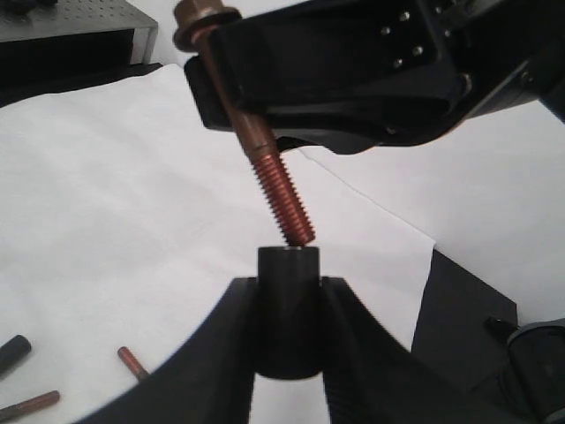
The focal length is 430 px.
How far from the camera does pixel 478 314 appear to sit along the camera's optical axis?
25.51 inches

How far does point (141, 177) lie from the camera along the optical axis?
565 mm

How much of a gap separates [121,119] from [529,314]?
71.3cm

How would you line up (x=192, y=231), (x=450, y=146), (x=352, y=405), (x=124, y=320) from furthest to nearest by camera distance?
(x=450, y=146) > (x=192, y=231) > (x=124, y=320) > (x=352, y=405)

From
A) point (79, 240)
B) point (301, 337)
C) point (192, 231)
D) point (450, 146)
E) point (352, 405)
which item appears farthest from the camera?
point (450, 146)

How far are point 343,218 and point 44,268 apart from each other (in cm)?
42.3

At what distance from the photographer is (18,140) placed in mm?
524

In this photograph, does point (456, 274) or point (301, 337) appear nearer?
point (301, 337)

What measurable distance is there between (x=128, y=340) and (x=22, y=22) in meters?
0.495

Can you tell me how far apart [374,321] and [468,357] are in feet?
1.828

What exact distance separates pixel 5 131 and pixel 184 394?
56.9cm

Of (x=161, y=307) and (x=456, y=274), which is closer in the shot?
(x=161, y=307)

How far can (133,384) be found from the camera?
369 millimetres

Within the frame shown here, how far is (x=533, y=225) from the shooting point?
2.182 ft

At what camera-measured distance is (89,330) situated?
38.8 centimetres

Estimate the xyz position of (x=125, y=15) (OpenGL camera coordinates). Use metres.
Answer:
(-0.284, 0.320, -0.793)

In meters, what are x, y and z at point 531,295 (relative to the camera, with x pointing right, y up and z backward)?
(0.399, -0.165, -0.707)

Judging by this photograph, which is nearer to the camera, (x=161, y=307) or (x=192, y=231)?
(x=161, y=307)

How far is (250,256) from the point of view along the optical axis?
0.538 m

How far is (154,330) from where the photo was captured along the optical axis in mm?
412

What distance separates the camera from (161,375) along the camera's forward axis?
7.2 centimetres

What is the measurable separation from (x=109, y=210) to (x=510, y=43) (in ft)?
1.512

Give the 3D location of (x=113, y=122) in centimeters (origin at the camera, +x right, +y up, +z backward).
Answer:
(-24.3, 10.1, -62.9)
